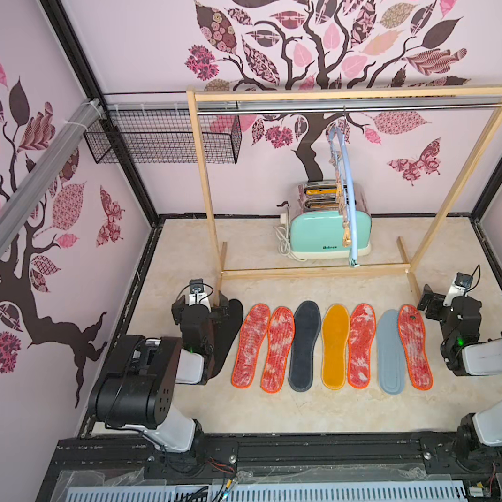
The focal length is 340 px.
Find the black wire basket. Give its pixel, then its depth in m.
(151, 143), 1.076 m
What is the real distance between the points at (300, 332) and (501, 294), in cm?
62.0
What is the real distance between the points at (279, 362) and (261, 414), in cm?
13.0
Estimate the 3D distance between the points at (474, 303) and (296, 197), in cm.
58.2
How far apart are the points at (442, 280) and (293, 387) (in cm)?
56.3
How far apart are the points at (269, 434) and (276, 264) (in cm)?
49.6
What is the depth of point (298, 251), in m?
1.070
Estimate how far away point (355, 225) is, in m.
0.630
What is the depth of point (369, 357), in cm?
90.4
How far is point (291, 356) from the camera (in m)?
0.905
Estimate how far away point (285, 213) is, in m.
1.078
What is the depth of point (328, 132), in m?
1.042
